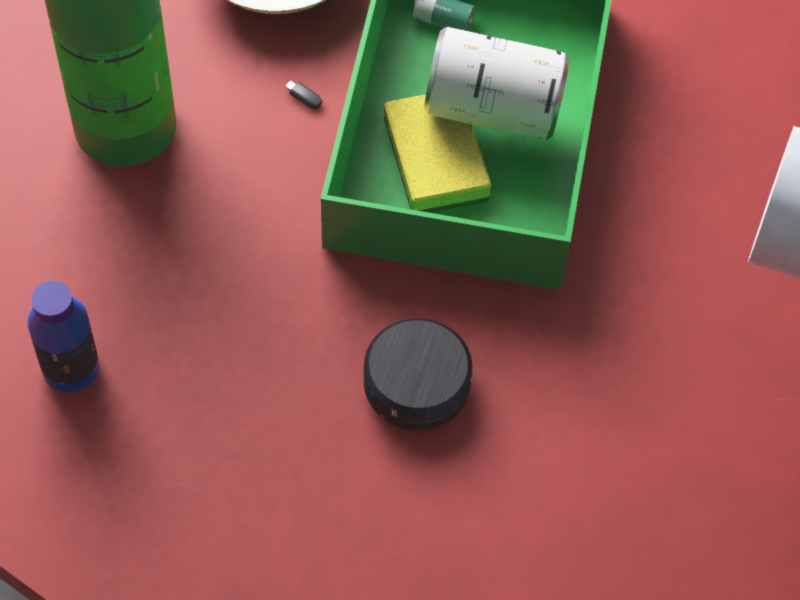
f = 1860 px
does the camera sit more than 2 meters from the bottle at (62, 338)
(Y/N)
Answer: N
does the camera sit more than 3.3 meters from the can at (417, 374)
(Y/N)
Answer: N
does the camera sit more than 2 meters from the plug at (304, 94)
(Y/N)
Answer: N
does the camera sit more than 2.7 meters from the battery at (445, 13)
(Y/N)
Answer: N
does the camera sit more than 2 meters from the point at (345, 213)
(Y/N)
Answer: N
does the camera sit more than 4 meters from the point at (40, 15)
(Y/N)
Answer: N
